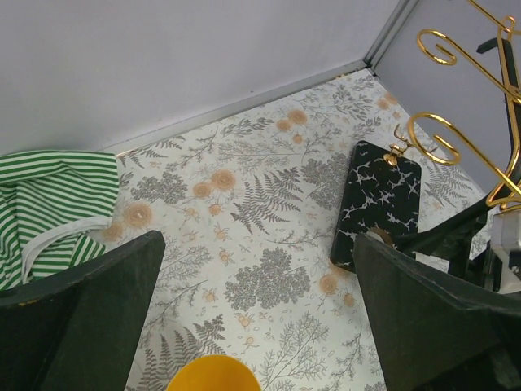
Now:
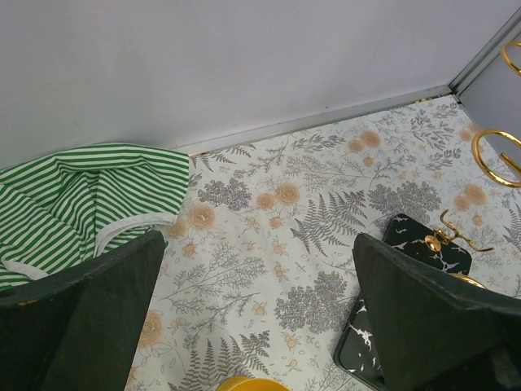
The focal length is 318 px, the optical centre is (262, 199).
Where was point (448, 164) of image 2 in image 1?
[370, 132]
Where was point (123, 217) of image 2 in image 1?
[51, 228]
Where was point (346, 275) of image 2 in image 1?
[289, 249]
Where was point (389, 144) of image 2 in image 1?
[315, 120]
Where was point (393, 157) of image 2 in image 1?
[320, 132]
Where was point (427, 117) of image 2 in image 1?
[347, 91]
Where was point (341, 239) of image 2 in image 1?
[281, 215]
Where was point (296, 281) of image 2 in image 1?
[243, 262]
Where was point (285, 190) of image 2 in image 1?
[220, 176]
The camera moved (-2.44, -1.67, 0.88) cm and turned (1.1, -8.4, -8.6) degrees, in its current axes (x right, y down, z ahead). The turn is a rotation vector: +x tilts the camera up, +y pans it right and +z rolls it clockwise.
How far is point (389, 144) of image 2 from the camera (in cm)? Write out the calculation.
In image 1: (315, 120)
Lens distortion: small
Corrected for the turn = (315, 120) rotated by (-1.1, 8.4, 8.6) degrees = (375, 136)
Disparity in x = 375 − 389 = -14 px
Pixels from centre = 375 − 262 = 113 px
Depth = (focal length × move right − pixels from centre × move ahead) ÷ disparity = (318 × (-2.44) − 113 × 0.88) ÷ (-14) = (-775.92 − 99.44) ÷ (-14) = -875.36 ÷ (-14) = 62.5 cm
